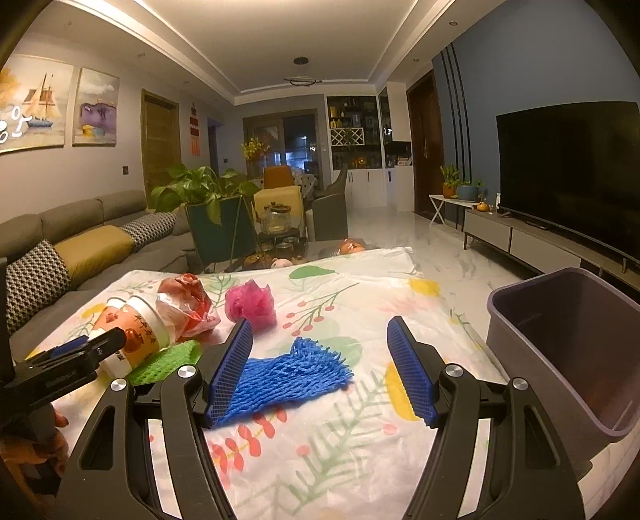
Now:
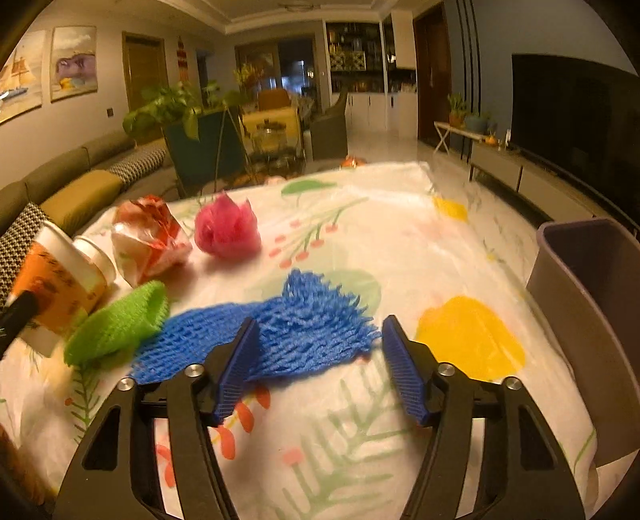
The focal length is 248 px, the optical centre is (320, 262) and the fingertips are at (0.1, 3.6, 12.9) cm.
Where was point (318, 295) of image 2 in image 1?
[314, 353]
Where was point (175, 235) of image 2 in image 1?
[208, 309]
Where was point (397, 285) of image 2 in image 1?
[374, 346]
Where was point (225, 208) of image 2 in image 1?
[251, 290]
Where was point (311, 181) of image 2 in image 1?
[314, 267]
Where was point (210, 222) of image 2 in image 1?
[239, 300]
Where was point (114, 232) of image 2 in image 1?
[158, 299]
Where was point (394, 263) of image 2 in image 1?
[373, 331]
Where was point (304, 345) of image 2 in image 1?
[305, 383]
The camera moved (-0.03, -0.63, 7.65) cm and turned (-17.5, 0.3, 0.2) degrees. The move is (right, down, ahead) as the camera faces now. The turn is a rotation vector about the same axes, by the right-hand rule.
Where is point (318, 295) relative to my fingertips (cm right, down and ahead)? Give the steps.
Same point in image 1: (314, 353)
Lens distortion: too large to triangulate
Depth by eye ~ 13.9 cm
Right of the camera = (x - centre x) * depth / focal length = (318 - 320) * 13.9 / 248 = -0.1 cm
Down from the camera = (y - centre y) * depth / focal length = (295 - 262) * 13.9 / 248 = 1.8 cm
Offset = (right, down, depth) - fingertips = (-0.1, 1.8, 13.9) - (0.1, 3.6, 12.9) = (-0.2, -1.8, 1.0) cm
Between the fingers? maybe
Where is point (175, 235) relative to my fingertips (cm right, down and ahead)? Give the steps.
Same point in image 1: (208, 309)
Lens distortion: too large to triangulate
Depth by eye ~ 17.8 cm
Right of the camera ~ -11.9 cm
Down from the camera ~ -2.2 cm
Offset = (right, down, depth) - fingertips = (-11.9, -2.2, 17.8) - (0.1, 3.6, 12.9) = (-12.0, -5.8, 4.9) cm
Between the fingers? no
